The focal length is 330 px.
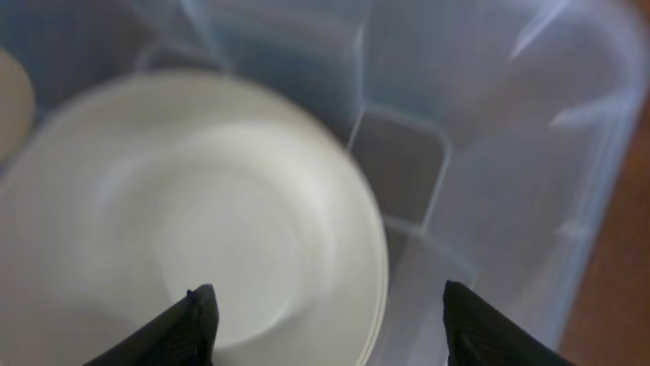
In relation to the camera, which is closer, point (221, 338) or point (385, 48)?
point (221, 338)

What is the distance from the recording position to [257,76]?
0.829 ft

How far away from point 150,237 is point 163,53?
14.3 centimetres

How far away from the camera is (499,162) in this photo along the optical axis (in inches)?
9.36

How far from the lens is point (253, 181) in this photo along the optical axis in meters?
0.214

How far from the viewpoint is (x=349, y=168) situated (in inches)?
6.78

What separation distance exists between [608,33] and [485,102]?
10.2cm

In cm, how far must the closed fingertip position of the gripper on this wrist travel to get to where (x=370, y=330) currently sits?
8.9

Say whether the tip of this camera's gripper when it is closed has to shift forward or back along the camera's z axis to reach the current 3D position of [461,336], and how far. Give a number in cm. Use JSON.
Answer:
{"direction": "back", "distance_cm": 2.2}

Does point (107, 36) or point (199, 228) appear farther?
point (107, 36)

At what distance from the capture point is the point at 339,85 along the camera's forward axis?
248 mm

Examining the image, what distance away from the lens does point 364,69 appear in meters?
0.248

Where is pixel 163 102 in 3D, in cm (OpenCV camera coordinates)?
(-8.9, -4.5, 18.4)

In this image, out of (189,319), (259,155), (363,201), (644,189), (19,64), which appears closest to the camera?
(189,319)

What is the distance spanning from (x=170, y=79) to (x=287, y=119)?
0.217 ft

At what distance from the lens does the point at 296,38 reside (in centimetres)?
25.2

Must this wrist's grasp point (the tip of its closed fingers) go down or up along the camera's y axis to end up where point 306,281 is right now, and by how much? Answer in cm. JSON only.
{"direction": "down", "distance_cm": 2.9}

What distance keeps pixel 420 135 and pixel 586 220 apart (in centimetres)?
13.0

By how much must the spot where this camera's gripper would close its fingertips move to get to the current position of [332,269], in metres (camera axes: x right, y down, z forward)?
(0.006, 0.017, 0.100)

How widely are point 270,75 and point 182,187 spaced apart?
0.106 metres

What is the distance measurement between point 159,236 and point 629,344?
12.84 inches

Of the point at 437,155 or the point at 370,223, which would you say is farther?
the point at 437,155

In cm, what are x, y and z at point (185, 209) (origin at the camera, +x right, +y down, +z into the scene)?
(-9.0, 1.9, 21.8)

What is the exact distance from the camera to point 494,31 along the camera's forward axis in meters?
0.244

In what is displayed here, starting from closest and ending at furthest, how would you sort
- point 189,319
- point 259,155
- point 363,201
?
point 189,319 → point 363,201 → point 259,155

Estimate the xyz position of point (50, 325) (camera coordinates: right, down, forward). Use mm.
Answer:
(-157, 83, 188)

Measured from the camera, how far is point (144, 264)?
0.707ft
